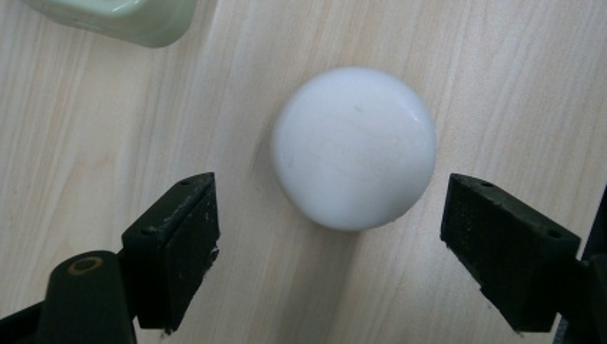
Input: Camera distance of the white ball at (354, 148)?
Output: about 0.115 meters
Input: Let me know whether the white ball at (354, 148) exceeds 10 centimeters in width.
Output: no
